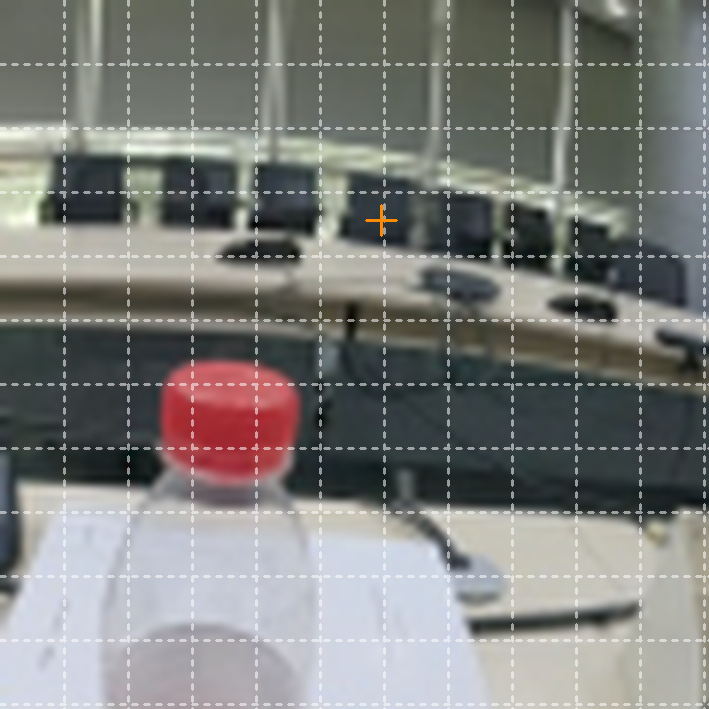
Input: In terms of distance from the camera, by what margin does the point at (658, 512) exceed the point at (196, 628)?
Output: 233.2 centimeters
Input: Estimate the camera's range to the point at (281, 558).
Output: 15.8 centimeters
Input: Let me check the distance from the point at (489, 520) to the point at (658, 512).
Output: 222.9 centimeters
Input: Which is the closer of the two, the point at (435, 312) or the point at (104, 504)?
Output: the point at (104, 504)
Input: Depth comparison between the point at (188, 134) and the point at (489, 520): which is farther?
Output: the point at (188, 134)
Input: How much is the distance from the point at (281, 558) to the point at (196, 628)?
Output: 2.7 centimeters
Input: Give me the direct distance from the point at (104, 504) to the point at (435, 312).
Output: 119.7 centimeters
